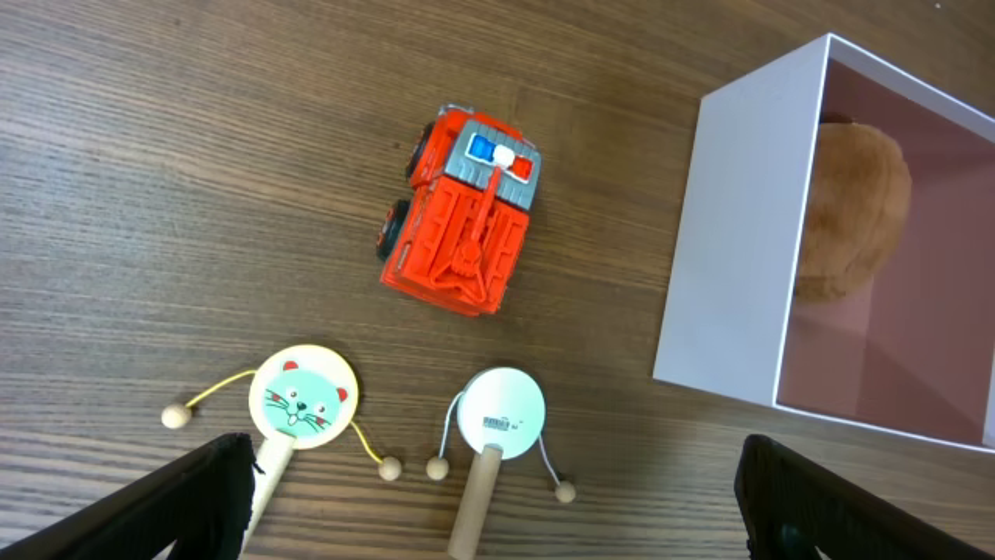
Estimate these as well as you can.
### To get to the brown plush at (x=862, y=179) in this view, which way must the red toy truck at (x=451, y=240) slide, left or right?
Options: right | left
right

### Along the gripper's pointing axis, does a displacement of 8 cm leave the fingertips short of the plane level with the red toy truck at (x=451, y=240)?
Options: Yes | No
Yes

